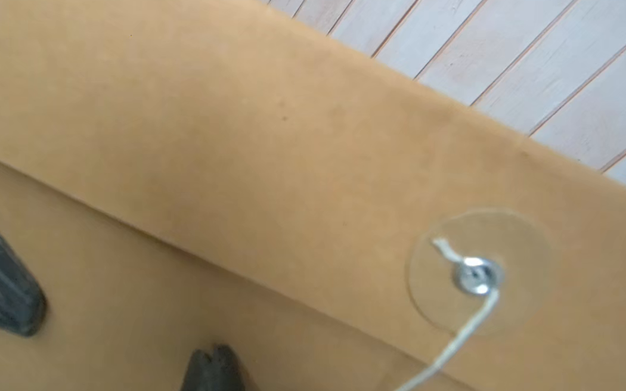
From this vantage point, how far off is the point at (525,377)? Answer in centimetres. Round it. 10 centimetres
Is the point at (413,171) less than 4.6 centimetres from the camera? no
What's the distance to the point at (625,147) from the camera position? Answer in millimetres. 552 millimetres
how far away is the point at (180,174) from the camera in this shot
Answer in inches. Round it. 3 inches
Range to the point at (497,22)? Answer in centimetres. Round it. 57 centimetres
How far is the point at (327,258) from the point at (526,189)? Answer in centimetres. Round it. 4 centimetres
